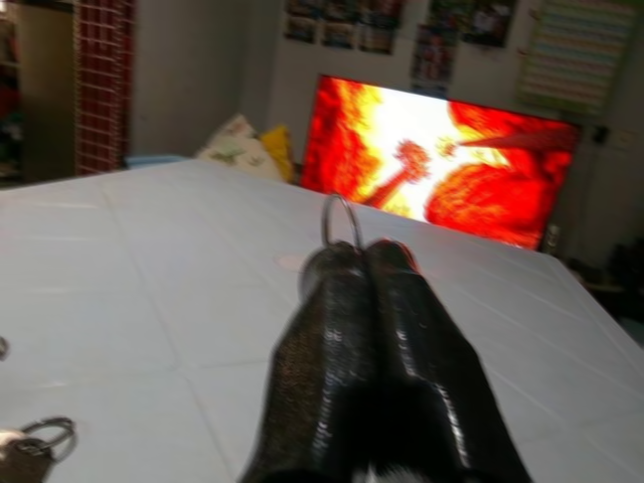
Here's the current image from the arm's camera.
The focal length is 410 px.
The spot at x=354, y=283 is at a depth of seven centimetres.
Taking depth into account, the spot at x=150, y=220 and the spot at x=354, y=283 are forty-seven centimetres apart.
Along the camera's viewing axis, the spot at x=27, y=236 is thirty-nine centimetres out.
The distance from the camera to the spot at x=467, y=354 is six centimetres.
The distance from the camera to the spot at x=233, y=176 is eighty centimetres.
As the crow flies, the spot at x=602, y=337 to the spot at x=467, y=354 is forty-seven centimetres.
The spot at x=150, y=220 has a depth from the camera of forty-nine centimetres.
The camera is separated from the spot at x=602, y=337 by forty-four centimetres.
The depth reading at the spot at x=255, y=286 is thirty-eight centimetres.
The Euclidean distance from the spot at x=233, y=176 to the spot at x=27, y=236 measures forty-four centimetres.
